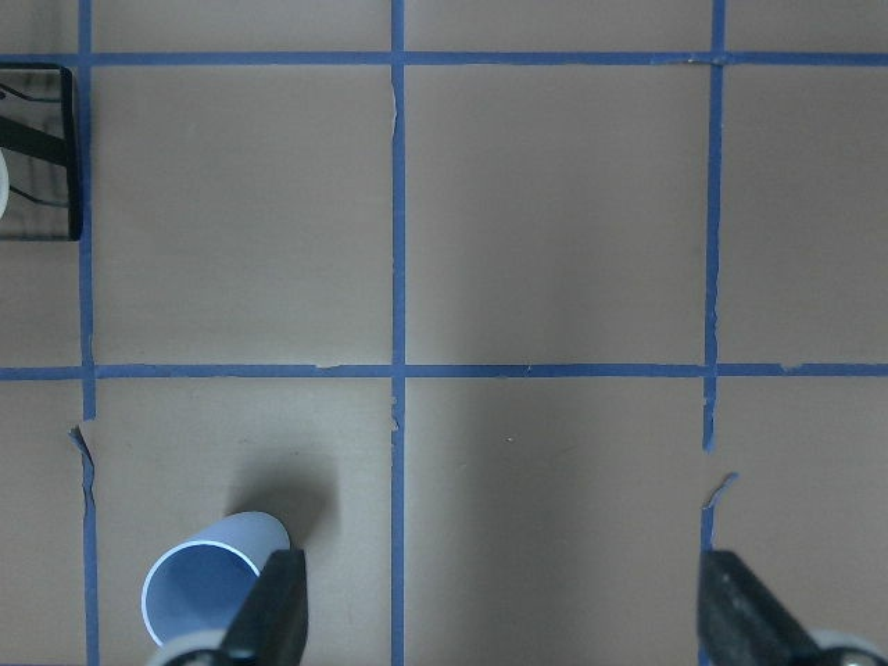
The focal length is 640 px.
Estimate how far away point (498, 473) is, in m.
0.50
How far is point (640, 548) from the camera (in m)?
0.50
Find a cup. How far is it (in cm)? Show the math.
Location: (196, 588)
Edge pixels: (145, 621), (286, 533)
Size in the image = sqrt((286 - 145)^2 + (621 - 533)^2) = 166 px
True size: about 11.1 cm
Depth = focal length * true size / size in the image = 640 * 11.1 / 166 = 42.8 cm
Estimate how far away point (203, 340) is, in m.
0.50
